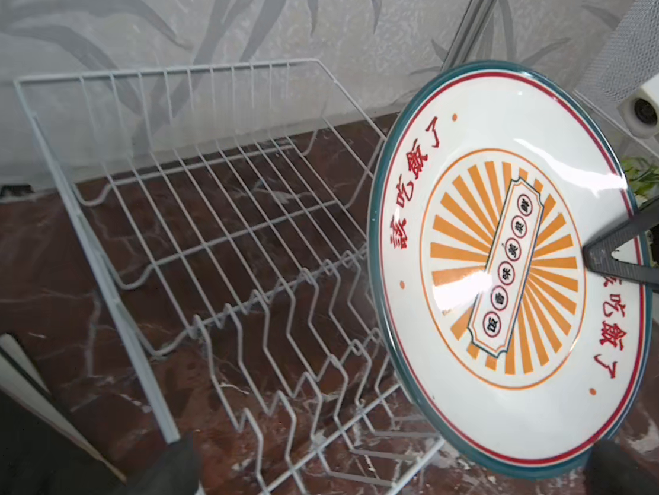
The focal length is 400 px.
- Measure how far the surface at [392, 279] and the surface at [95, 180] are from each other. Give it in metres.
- distance from the surface at [392, 279] to the surface at [95, 180] is roughly 0.45 m
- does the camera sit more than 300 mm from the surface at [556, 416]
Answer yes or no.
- no
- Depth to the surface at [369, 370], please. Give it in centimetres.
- Along the camera's viewing axis, the surface at [369, 370] is 43 cm out.
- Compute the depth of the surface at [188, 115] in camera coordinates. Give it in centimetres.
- The camera sees the surface at [188, 115] at a depth of 56 cm.
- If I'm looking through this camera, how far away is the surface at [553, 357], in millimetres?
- The surface at [553, 357] is at a depth of 210 mm.
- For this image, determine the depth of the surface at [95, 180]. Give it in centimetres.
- The distance from the camera to the surface at [95, 180] is 51 cm.
